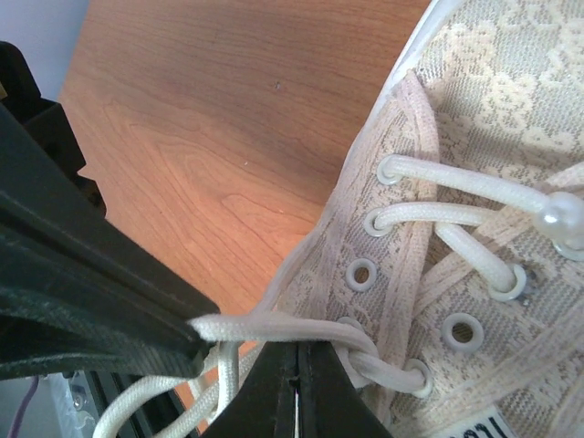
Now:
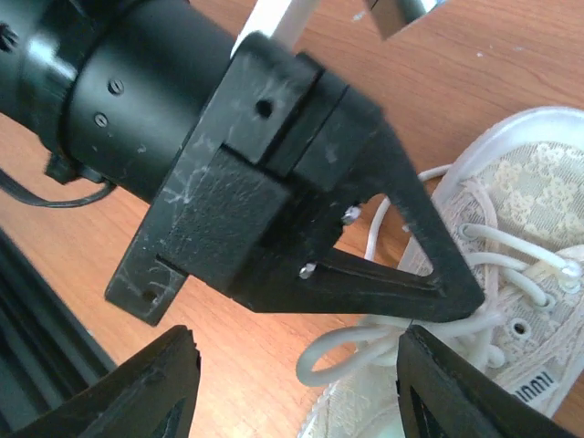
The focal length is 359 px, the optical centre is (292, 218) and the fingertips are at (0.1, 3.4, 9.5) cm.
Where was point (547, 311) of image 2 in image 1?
[516, 300]
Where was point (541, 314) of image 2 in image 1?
[503, 306]
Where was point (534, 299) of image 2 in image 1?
[487, 279]
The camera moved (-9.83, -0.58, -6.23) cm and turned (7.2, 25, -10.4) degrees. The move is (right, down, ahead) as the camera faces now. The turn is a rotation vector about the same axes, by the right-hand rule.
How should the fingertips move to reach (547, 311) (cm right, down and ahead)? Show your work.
Match in image 1: (516, 300)
Lens distortion: small
Without the rotation = (516, 300) rotated by (-7.2, -25, 10.4) degrees = (321, 356)
Shift in x = 321 − 547 = -226 px
Pixels from centre = 321 − 292 = 29 px
Depth = (focal length × move right − pixels from centre × move ahead) / shift = (359 × (-9.83) − 29 × (-6.23)) / (-226) = (-3528.97 − (-180.67)) / (-226) = -3348.3 / (-226) = 14.8 cm
Right of the camera ≈ 10.7 cm
Down from the camera ≈ 3.9 cm
From the fingertips = (right, down, depth) − fingertips = (10.7, 3.9, 14.8) − (0.1, 3.4, 9.5) = (10.6, 0.5, 5.3) cm
Between the fingers? no
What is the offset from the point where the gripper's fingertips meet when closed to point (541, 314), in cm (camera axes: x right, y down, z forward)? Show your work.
Match in image 1: (503, 306)
Lens distortion: small
Without the rotation = (503, 306) rotated by (-7.2, -25, 10.4) degrees = (311, 361)
Shift in x = 311 − 541 = -230 px
Pixels from centre = 311 − 292 = 19 px
Depth = (focal length × move right − pixels from centre × move ahead) / shift = (359 × (-9.83) − 19 × (-6.23)) / (-230) = (-3528.97 − (-118.37)) / (-230) = -3410.6 / (-230) = 14.8 cm
Right of the camera = (x − centre x) × depth / focal length = (541 − 292) × 14.8 / 359 = 10.3 cm
Down from the camera = (y − centre y) × depth / focal length = (314 − 218) × 14.8 / 359 = 4.0 cm
From the fingertips = (right, down, depth) − fingertips = (10.3, 4.0, 14.8) − (0.1, 3.4, 9.5) = (10.2, 0.6, 5.3) cm
Between the fingers? no
